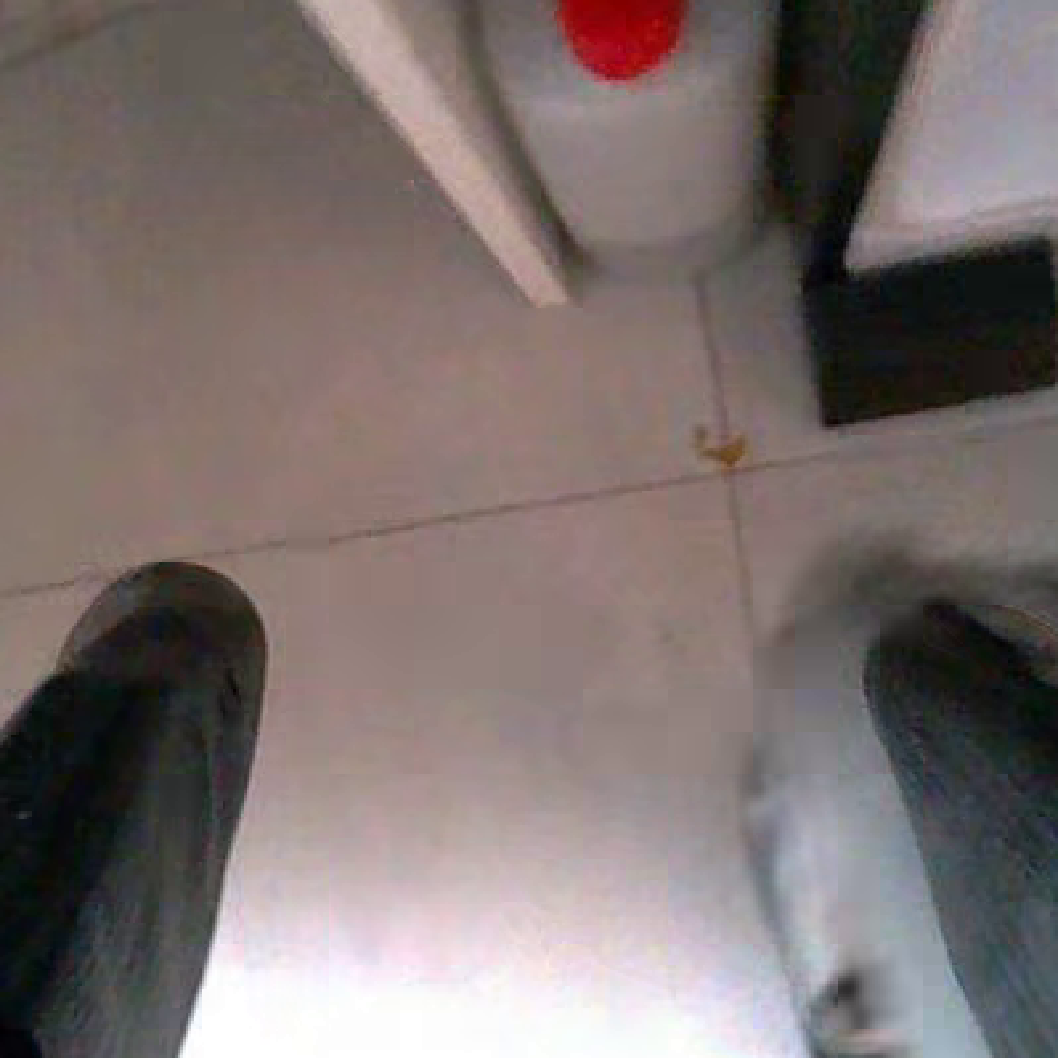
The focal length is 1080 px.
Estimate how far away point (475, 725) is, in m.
0.597
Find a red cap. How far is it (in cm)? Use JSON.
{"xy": [624, 70], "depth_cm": 33.9}
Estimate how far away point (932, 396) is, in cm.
51.6
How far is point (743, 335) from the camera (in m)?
0.557
